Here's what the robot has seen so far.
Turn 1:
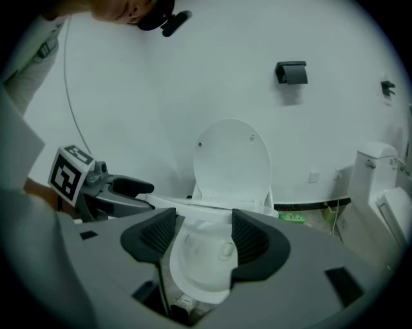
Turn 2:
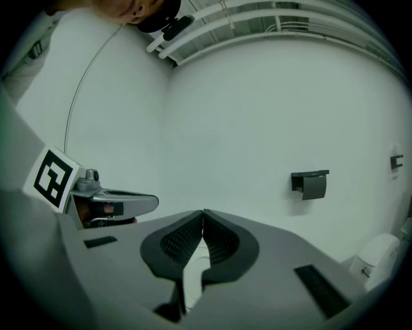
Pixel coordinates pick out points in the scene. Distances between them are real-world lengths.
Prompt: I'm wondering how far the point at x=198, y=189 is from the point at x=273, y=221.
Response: 20.4 inches.

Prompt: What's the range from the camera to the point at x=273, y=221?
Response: 17.2 inches.

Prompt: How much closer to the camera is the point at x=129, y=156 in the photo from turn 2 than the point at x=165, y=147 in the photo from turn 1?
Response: 12.3 inches.

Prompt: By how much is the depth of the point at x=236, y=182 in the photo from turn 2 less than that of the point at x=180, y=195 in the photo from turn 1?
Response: 21.4 inches.

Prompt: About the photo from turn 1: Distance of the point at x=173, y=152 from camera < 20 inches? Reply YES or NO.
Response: NO.

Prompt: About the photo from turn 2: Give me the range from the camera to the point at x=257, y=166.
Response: 20.4 inches.

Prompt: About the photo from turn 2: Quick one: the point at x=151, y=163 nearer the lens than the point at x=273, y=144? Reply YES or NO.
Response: NO.

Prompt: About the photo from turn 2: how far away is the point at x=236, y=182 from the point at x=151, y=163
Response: 29.5 inches.

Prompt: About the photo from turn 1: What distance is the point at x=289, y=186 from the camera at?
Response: 24.0 inches.

